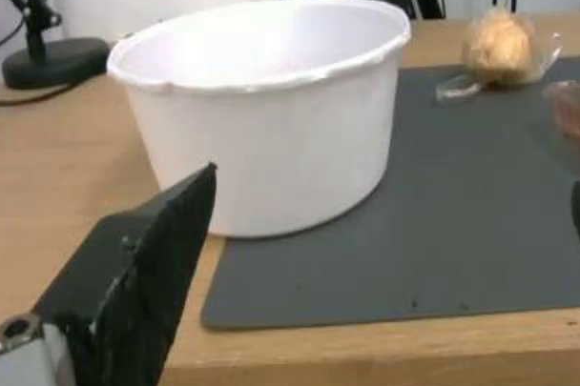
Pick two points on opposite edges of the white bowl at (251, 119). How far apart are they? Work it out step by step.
Actual size ≈ 17.5 cm
Edges: (143, 138), (394, 96)
Size in the image = sqrt((394 - 143)^2 + (138 - 96)^2) = 254 px
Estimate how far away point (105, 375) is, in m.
0.077
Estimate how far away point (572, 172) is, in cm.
36.8
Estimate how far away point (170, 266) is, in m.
0.100
